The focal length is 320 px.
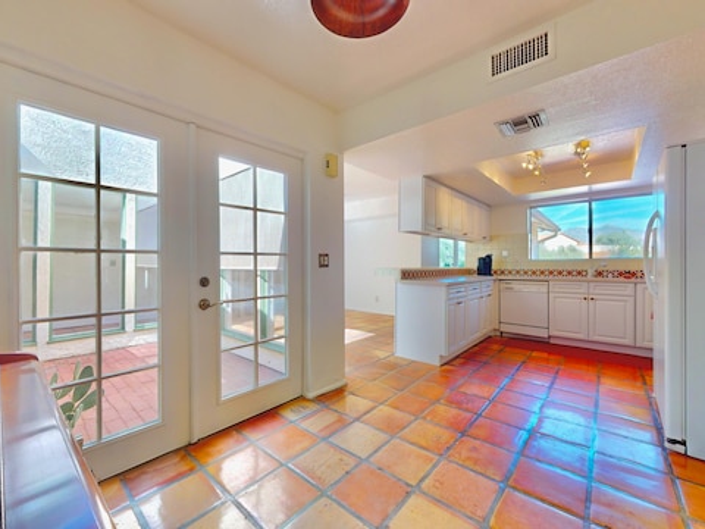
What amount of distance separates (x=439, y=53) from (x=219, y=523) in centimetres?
259

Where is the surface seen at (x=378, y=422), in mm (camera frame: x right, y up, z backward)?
(156, -1019, -2088)

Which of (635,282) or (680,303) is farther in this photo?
(635,282)

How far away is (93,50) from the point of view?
1.41 meters

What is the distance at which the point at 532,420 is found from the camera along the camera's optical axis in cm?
215

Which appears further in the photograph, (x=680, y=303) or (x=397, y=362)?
(x=397, y=362)

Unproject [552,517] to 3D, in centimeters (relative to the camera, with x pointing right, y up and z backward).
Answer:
(82, -104, -136)

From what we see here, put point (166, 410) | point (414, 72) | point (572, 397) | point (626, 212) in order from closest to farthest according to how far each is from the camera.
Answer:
point (166, 410), point (414, 72), point (572, 397), point (626, 212)

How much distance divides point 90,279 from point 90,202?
1.20 feet

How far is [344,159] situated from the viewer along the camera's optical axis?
9.23 feet

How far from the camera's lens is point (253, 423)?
6.66 ft

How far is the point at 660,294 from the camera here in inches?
81.0

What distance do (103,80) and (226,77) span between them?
2.18 feet

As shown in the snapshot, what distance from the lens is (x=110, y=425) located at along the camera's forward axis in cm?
151

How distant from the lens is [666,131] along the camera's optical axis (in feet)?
7.66

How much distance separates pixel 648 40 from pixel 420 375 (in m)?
2.59

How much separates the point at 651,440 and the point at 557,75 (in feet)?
6.97

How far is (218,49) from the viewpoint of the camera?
6.03 feet

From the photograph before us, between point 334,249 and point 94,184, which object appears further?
point 334,249

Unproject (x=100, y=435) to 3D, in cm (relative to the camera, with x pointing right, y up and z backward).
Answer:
(-119, -81, -147)

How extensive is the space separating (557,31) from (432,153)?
1.17 meters

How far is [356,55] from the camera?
6.25ft

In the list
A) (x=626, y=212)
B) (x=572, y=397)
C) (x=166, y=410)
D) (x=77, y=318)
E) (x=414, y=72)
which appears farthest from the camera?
(x=626, y=212)
